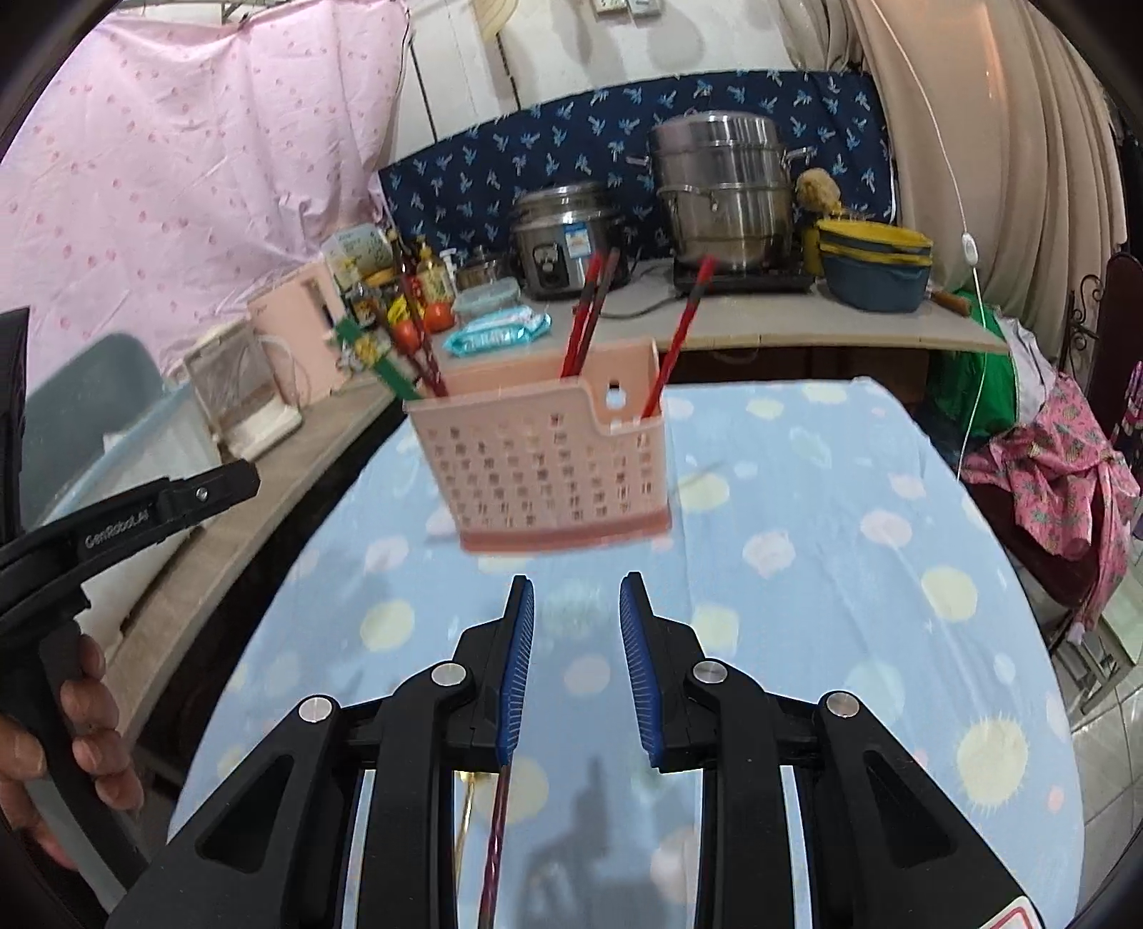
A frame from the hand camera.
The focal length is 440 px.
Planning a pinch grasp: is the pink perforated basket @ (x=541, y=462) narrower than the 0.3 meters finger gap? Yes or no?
Yes
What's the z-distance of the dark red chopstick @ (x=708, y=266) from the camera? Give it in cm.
28.6 centimeters
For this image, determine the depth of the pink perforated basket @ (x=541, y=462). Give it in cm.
32.3 centimeters
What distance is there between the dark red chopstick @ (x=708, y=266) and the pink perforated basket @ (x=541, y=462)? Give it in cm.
19.1 centimeters
